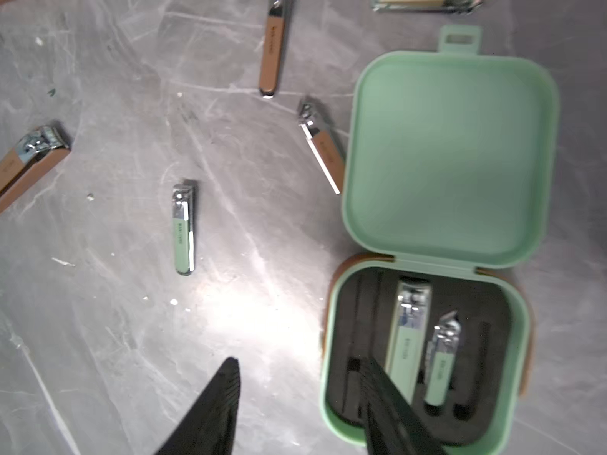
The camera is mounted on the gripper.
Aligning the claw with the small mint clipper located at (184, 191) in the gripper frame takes 0.068 m to the left and 0.031 m up.
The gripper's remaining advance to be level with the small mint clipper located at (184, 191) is 0.100 m.
